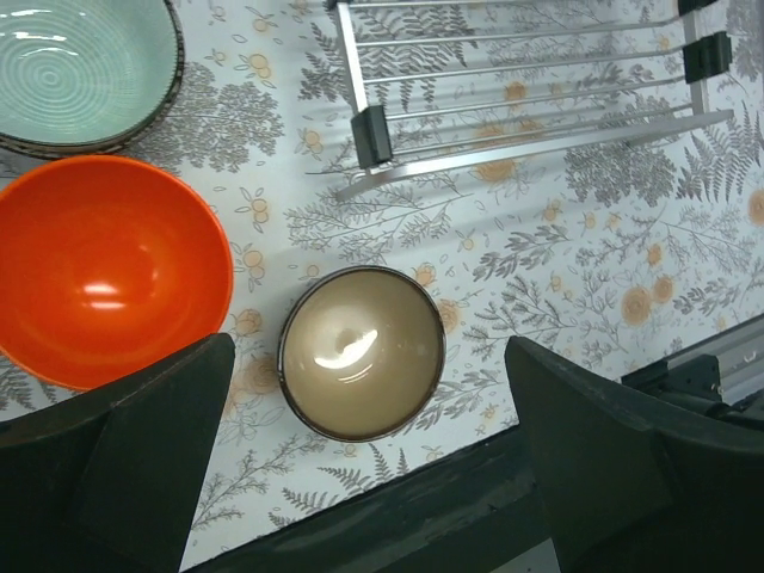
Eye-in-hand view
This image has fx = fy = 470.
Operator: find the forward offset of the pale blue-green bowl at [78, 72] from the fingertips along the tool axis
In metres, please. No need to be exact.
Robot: 0.17
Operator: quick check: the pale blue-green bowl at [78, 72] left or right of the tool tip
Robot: left
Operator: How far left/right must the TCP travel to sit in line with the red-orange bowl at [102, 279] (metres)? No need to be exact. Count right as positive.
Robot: -0.15
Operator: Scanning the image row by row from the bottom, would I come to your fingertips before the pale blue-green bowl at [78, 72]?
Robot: yes
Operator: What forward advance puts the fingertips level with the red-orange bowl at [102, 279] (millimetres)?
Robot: 91
